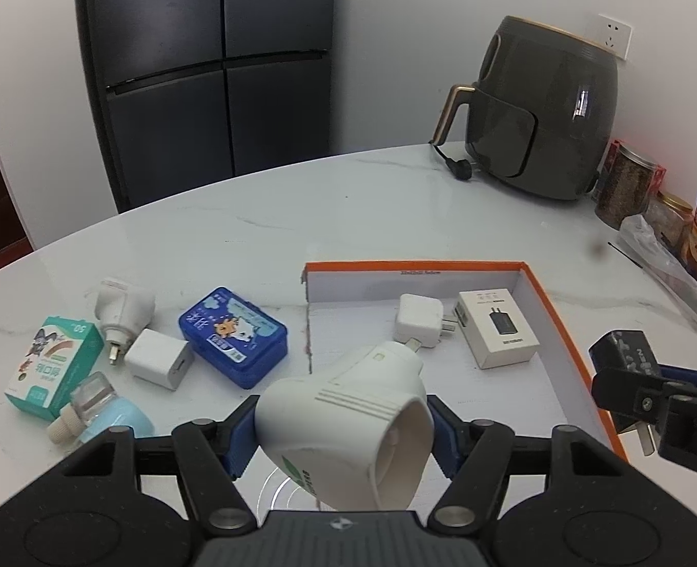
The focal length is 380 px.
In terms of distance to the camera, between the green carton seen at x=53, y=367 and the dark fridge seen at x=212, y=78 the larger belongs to the dark fridge.
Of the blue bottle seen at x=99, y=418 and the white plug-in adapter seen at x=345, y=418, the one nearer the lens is the white plug-in adapter.
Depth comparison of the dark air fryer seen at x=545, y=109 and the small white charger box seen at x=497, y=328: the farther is the dark air fryer.
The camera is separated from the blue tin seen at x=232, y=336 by 30.3 centimeters.
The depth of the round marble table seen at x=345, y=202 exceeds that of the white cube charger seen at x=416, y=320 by 20.3 centimeters.
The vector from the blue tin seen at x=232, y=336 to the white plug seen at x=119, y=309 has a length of 11.4 centimeters.
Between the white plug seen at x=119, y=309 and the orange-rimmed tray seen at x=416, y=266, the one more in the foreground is the white plug.
